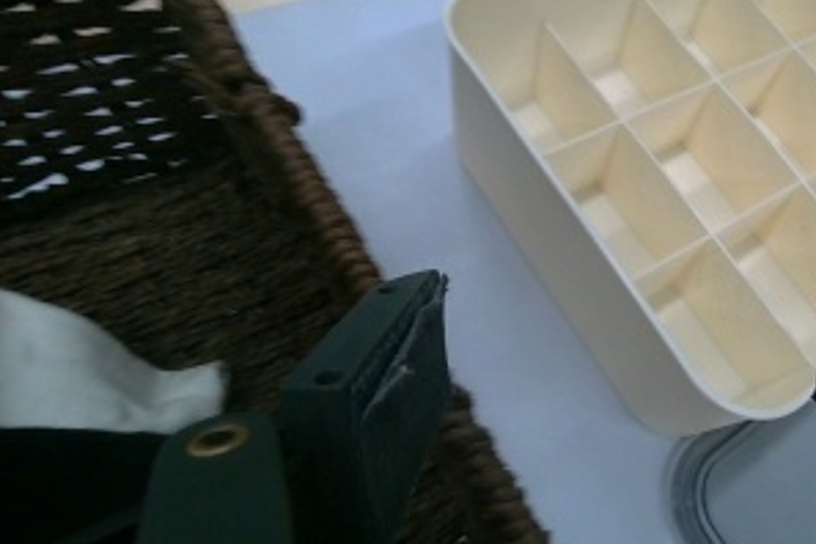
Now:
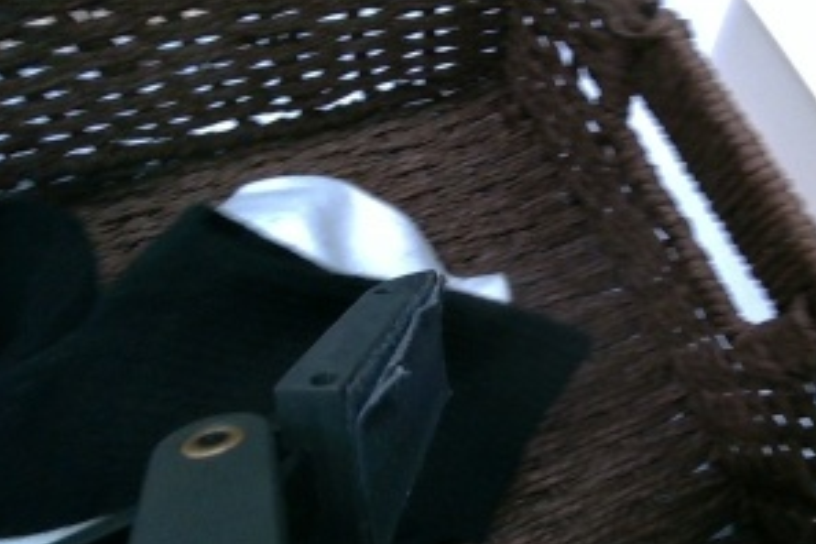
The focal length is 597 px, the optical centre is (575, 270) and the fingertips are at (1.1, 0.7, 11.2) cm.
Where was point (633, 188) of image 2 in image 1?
[335, 261]
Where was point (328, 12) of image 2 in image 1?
out of view
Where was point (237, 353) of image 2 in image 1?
out of view
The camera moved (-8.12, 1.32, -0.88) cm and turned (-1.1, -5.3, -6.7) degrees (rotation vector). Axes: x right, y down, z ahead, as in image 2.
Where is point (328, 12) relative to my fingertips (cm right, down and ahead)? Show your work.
In image 1: out of view, so can't triangulate
Depth ≈ 21.1 cm
Right of the camera = (x - centre x) · depth / focal length = (328 - 575) · 21.1 / 597 = -8.7 cm
Down from the camera = (y - centre y) · depth / focal length = (12 - 270) · 21.1 / 597 = -9.1 cm
From the fingertips = (right, down, depth) - fingertips = (-8.7, -9.1, 21.1) - (1.1, 0.7, 11.2) = (-9.8, -9.8, 9.9) cm
Between the fingers? no
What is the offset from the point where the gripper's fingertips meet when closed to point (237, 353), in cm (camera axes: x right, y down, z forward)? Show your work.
In image 1: out of view, so can't triangulate
Depth ≈ 17.2 cm
Right of the camera = (x - centre x) · depth / focal length = (237 - 575) · 17.2 / 597 = -9.7 cm
Down from the camera = (y - centre y) · depth / focal length = (353 - 270) · 17.2 / 597 = 2.4 cm
From the fingertips = (right, down, depth) - fingertips = (-9.7, 2.4, 17.2) - (1.1, 0.7, 11.2) = (-10.8, 1.7, 6.0) cm
Between the fingers? no
